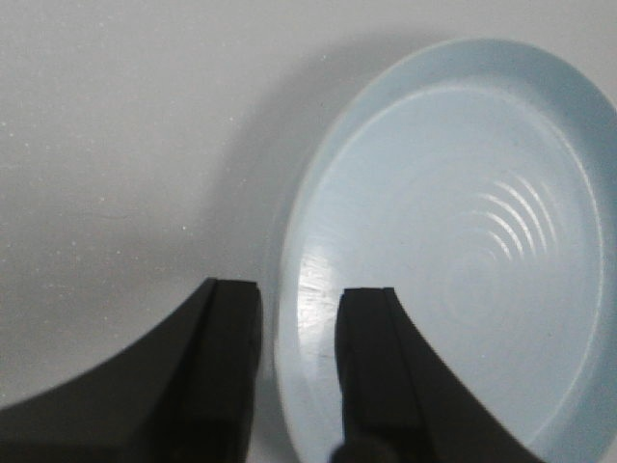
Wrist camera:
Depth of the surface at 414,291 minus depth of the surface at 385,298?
roughly 0.070 meters
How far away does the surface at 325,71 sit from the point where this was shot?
roughly 0.166 meters
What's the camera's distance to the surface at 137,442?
roughly 0.061 meters
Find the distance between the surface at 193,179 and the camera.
roughly 0.150 meters
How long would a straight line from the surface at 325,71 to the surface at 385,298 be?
roughly 0.090 meters
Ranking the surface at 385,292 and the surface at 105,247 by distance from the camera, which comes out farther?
the surface at 105,247
